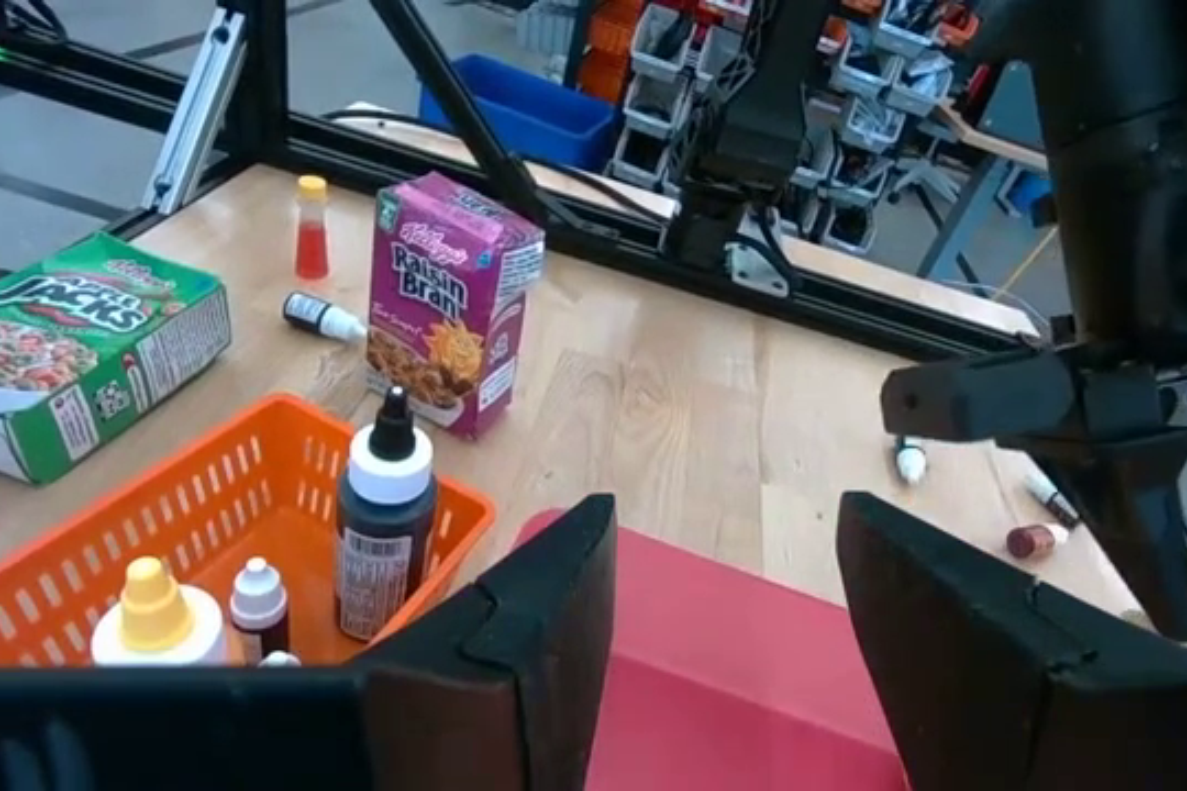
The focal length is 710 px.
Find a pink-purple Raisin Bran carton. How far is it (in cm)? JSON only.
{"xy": [460, 251], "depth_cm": 32.8}
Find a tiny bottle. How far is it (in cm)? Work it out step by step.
Position in the image: (385, 486)
Endpoints: (339, 510), (431, 516)
Apparent size = sqrt((431 - 339)^2 + (516 - 510)^2) = 92 px
Real size ≈ 3.1 cm
Distance from the camera = focal length * real size / apparent size = 710 * 3.1 / 92 = 23.9 cm
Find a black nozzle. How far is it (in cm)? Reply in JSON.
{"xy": [392, 438], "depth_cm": 23.5}
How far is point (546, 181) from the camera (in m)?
0.694
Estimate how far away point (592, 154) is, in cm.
227.3
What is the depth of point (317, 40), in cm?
298.4
